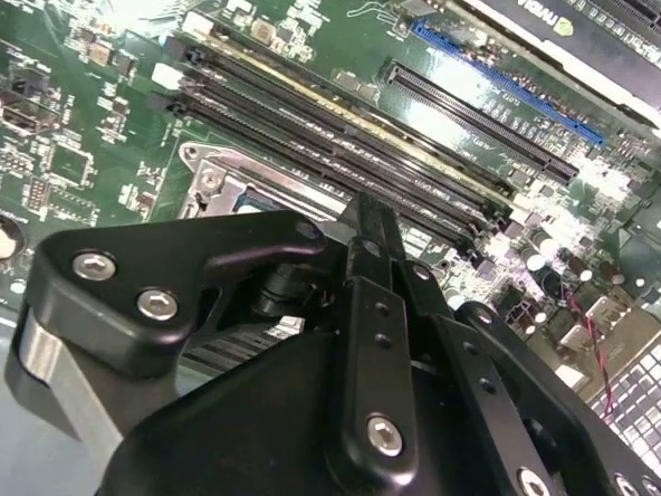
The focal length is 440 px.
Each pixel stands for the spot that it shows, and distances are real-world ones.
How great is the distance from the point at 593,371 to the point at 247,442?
208 millimetres

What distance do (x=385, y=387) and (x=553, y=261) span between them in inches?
6.89

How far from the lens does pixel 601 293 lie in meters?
0.206

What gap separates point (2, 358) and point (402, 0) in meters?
0.230

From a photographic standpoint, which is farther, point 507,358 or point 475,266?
point 475,266

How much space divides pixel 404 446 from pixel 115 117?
17.9 cm

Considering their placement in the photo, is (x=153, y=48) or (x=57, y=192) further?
(x=57, y=192)

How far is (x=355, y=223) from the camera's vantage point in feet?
0.460

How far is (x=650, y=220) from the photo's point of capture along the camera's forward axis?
0.194 m

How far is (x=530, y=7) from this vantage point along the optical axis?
0.103 metres

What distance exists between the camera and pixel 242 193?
0.195 metres

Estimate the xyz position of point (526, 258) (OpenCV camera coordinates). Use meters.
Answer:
(0.093, 0.005, 0.207)

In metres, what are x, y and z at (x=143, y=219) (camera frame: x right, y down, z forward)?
(-0.087, -0.013, 0.206)

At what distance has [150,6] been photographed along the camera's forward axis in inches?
6.52

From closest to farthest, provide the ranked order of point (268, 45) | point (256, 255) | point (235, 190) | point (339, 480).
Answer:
point (339, 480) → point (256, 255) → point (268, 45) → point (235, 190)

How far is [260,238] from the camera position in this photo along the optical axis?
0.100m

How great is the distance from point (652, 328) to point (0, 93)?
28.9 cm

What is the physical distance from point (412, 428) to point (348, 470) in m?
0.013

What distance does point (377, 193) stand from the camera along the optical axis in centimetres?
19.6

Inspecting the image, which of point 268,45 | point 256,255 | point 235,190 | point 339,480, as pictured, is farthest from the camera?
point 235,190

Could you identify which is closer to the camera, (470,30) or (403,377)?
(403,377)

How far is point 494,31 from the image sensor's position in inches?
4.10

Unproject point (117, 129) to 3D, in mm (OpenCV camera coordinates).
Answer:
(-90, -50, 187)
